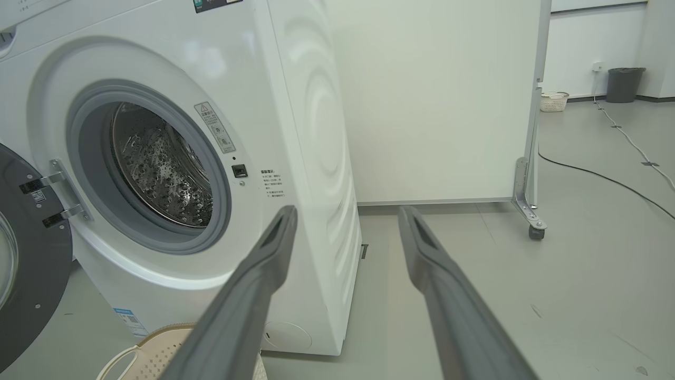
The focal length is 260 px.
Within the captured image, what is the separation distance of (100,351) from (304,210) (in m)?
0.847

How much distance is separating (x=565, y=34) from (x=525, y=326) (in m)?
3.112

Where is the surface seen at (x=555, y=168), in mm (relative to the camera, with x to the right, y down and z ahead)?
(1193, -212, 1332)

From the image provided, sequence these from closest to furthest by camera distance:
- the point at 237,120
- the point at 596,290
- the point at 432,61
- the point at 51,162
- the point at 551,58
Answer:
the point at 237,120 → the point at 51,162 → the point at 596,290 → the point at 432,61 → the point at 551,58

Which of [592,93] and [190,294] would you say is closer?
[190,294]

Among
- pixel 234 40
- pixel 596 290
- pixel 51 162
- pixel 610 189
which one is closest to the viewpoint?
pixel 234 40

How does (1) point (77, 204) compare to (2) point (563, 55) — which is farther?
(2) point (563, 55)

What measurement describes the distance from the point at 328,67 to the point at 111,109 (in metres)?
0.469

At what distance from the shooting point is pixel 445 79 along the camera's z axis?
0.857 meters

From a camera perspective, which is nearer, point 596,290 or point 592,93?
point 596,290

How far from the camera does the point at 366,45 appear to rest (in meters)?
0.859

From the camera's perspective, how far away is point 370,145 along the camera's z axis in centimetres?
101.3

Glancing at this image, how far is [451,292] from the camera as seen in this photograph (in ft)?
0.230

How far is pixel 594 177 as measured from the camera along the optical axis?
3.870 ft

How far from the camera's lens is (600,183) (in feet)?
3.680

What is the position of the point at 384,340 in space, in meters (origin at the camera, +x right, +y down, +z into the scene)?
(0.133, 0.335, 0.653)

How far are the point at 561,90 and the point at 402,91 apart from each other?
2.735m

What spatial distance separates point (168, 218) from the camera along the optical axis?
63.0 centimetres

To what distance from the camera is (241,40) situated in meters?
0.332

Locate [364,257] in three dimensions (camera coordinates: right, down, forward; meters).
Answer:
(0.120, 0.179, 0.957)

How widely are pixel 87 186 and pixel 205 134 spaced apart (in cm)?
33.0

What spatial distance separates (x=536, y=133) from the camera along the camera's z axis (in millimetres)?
877

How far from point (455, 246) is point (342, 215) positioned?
0.481 m
